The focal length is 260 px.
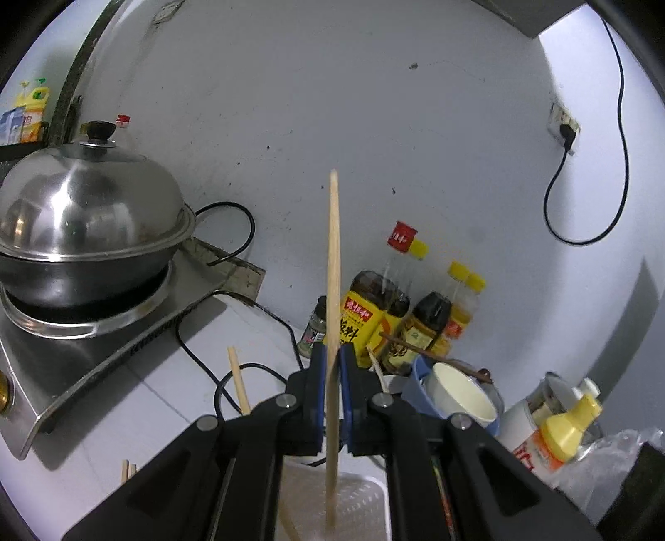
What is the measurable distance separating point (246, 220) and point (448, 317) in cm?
39.1

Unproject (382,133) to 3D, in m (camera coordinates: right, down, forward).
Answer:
(0.088, -0.248, 0.364)

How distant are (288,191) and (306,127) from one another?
0.386ft

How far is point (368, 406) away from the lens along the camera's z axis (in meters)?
0.077

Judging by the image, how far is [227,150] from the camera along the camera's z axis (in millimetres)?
402

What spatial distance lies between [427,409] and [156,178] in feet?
1.328

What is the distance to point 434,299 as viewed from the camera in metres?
0.381

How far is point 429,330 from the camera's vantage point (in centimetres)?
37.8

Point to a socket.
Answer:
(563, 125)

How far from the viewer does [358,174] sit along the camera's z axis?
39.4cm

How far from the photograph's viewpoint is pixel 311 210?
42.5cm

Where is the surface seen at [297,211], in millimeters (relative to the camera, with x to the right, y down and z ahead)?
(-54, -124, 428)

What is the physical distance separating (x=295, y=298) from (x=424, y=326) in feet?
0.791

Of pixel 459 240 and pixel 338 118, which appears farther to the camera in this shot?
pixel 459 240

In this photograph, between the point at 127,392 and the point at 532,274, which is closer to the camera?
the point at 127,392

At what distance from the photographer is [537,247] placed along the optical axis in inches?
14.85

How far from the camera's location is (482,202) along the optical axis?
37.4 cm

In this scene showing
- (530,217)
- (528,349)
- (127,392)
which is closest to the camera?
(127,392)
